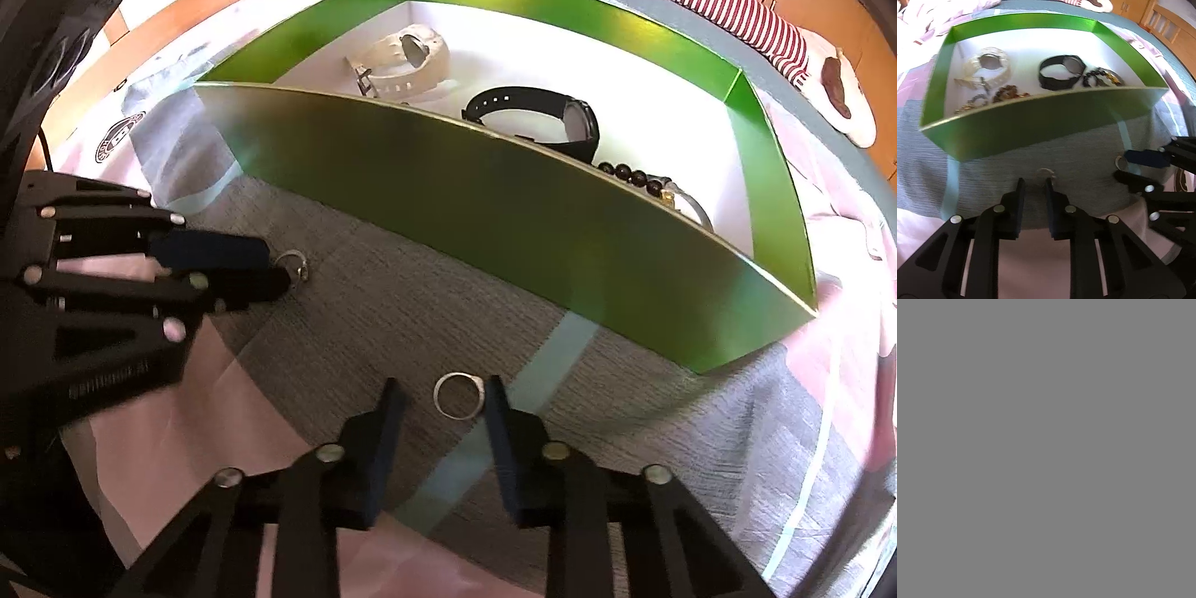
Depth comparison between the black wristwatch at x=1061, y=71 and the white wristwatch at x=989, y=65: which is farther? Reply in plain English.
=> The black wristwatch.
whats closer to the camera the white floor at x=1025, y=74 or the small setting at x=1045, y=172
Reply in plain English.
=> That's the small setting.
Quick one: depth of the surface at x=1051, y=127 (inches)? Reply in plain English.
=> Its depth is about 4.7 in.
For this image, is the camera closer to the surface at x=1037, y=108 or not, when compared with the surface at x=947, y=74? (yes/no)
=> Yes.
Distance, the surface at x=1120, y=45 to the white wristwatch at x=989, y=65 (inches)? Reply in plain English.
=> Looks like 8.7 in.
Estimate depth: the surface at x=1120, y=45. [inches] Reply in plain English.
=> Roughly 6.8 in.
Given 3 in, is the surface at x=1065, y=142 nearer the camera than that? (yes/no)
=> No.
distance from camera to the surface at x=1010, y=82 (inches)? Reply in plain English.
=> 6.7 in, roughly.
